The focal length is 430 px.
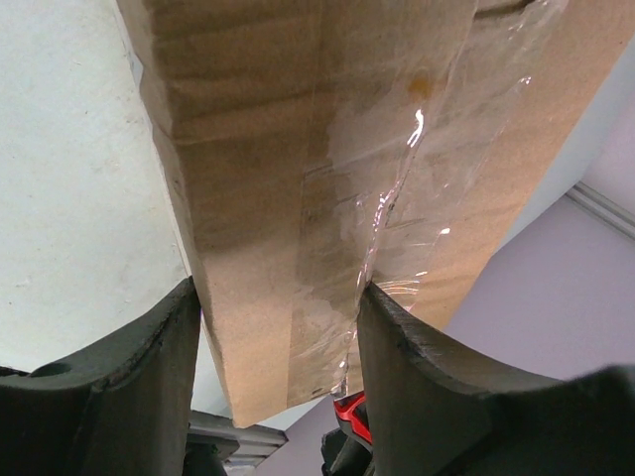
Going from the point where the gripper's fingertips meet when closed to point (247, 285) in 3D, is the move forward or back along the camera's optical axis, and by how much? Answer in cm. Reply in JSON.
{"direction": "back", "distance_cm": 4.1}

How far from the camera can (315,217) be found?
9.8 cm

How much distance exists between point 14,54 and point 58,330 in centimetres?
15.8

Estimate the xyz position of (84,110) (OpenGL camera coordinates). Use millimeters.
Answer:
(-92, 51, -162)

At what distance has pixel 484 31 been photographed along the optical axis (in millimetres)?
81

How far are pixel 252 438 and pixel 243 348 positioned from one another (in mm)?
569

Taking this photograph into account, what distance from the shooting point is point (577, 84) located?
0.326 ft

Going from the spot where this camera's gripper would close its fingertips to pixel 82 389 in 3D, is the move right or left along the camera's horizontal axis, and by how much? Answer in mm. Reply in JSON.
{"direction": "left", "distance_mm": 19}

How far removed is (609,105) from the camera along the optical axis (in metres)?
0.612

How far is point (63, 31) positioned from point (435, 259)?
147mm

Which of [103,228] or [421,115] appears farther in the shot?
[103,228]

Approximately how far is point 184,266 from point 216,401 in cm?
24.5

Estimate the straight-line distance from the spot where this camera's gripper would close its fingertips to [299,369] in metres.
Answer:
0.032

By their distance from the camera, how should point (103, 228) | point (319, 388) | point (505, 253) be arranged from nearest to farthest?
point (319, 388), point (103, 228), point (505, 253)

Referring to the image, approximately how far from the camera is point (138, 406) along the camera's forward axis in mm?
77

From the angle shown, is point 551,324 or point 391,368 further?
point 551,324

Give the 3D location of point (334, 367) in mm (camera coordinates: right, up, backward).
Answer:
(7, -51, -169)

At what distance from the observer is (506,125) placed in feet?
0.331

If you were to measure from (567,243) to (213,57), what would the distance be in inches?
35.41

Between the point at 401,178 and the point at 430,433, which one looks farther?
the point at 401,178

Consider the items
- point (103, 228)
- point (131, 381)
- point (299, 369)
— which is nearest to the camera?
point (131, 381)

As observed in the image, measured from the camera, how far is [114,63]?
0.158m

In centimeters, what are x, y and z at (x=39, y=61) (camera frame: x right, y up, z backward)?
(-9.7, 6.1, -14.1)

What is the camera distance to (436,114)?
90 millimetres

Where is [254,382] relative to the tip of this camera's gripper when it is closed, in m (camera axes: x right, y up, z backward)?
(-0.010, -0.034, -0.005)

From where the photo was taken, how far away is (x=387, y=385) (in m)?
0.103

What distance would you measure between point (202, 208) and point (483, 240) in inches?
3.72
